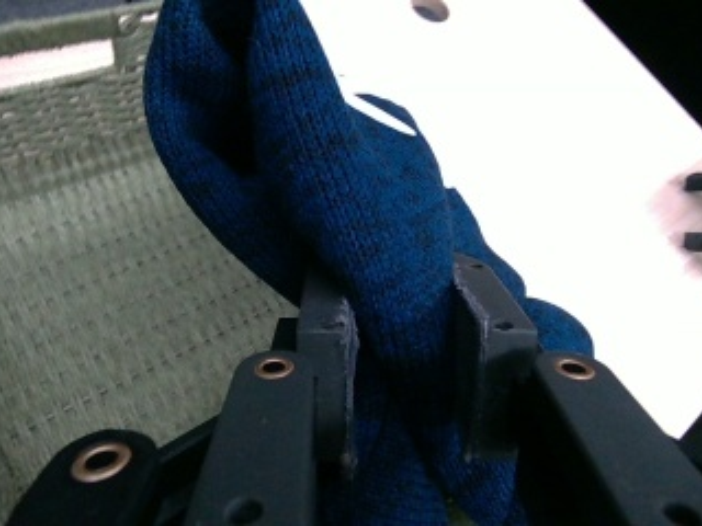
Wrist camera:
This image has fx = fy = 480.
The spot at pixel column 496, row 112 or the spot at pixel column 415, row 303, which one's closer?
The spot at pixel column 415, row 303.
Which one's further back, the blue knit at column 347, row 198 or the spot at pixel column 36, row 209?
The spot at pixel column 36, row 209.
Depth check: is the spot at pixel column 560, row 408 in front of the spot at pixel column 31, row 264 from the camera's point of view?
Yes.
What distance separates the spot at pixel column 88, row 338 from the camera?
Around 32.3 cm.
From the camera, how far is the spot at pixel column 34, row 143?
Around 35.5 cm.
From the spot at pixel column 31, row 264, how far is the blue knit at column 347, row 198?
Around 33.2 cm.
If I drew a straight line from the spot at pixel column 560, row 408 to the spot at pixel column 34, row 143, how long would it be?
Around 40.9 cm.
Find the distance between the spot at pixel column 36, row 209 and the spot at pixel column 88, row 338.
Around 10.9 cm.
